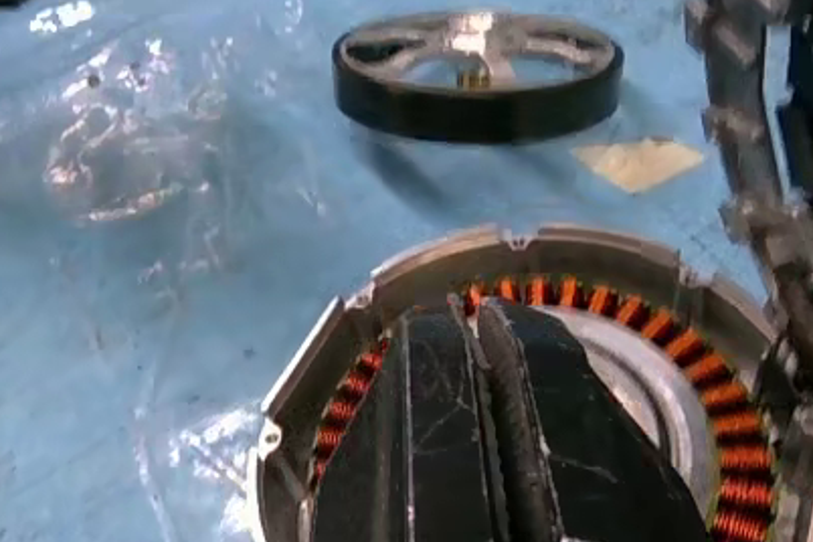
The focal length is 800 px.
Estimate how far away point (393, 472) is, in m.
0.067
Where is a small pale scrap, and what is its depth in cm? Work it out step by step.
Position in the image: (636, 164)
Edges: (591, 171), (702, 159)
Apparent span = √((702 − 591)² + (171 − 159)²) = 112 px
True span ≈ 2.9 cm
Depth = focal length × true span / apparent span = 800 × 2.9 / 112 = 20.7 cm
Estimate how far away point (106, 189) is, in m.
0.265
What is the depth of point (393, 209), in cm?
22.8
